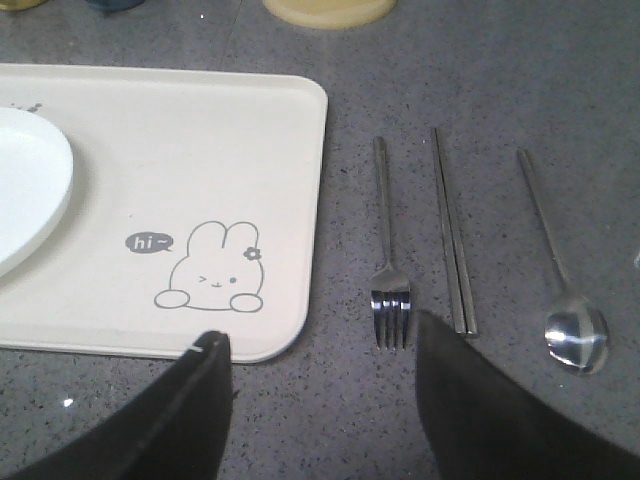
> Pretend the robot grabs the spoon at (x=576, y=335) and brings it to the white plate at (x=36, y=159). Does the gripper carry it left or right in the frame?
left
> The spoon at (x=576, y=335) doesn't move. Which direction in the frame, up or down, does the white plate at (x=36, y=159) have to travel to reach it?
down
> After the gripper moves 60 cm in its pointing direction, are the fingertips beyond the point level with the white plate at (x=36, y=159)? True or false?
true
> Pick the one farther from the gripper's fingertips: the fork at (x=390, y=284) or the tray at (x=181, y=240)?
the tray
